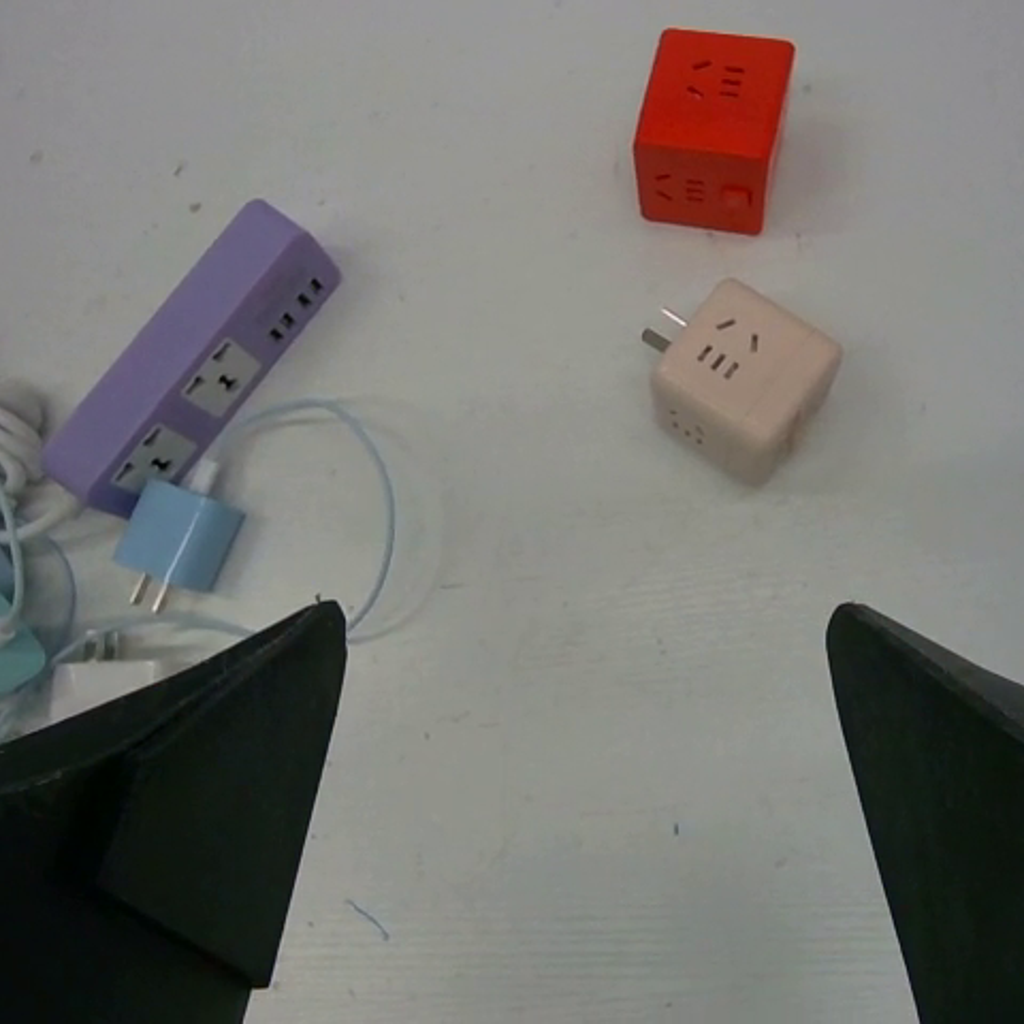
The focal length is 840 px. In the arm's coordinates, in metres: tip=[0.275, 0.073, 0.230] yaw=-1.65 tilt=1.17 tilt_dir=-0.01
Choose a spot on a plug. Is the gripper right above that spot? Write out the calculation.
Plug: pixel (743, 374)
Going straight down, the gripper lands at: (666, 710)
Gap right in the image ≈ 0.037 m
Gap up in the image ≈ 0.121 m
Image right, in the arm's axes = (cos(yaw), sin(yaw)) = (cos(-1.65), sin(-1.65)) = (-0.079, -0.997)
Image up, in the arm's axes = (-sin(yaw), cos(yaw)) = (0.997, -0.079)
Move = gap right * image right + gap up * image up = 0.037 * (-0.079, -0.997) + 0.121 * (0.997, -0.079) = (0.118, -0.046) m
New position = tip + move = (0.275, 0.073) + (0.118, -0.046) = (0.393, 0.027) m
Distance to move = sqrt(0.118^2 + (-0.046)^2) = 0.127 m
Lined up (within 0.02 m)? 0.127 >= 0.02, so no
